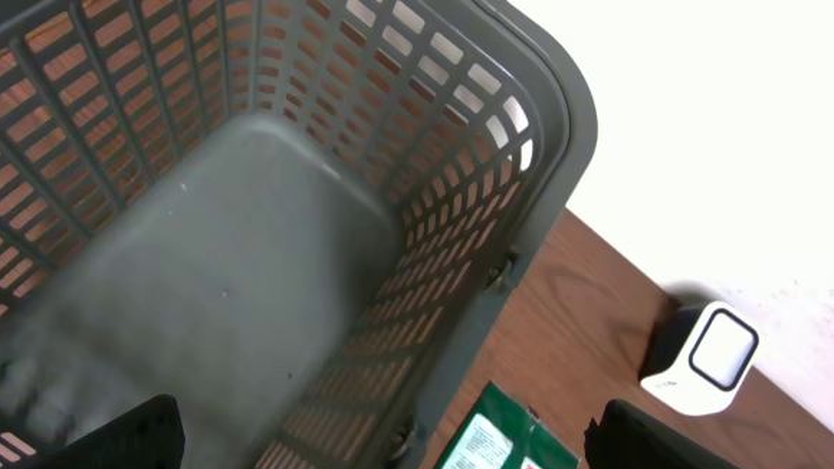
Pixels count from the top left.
In the end effector frame, the vertical misalignment between the approach axis and the green package at (496,468) is 13 inches down.
The side of the gripper that the green package at (496,468) is on is the right.
The forward distance from the fingertips along the approach axis to the green package at (496,468) is 11 inches.
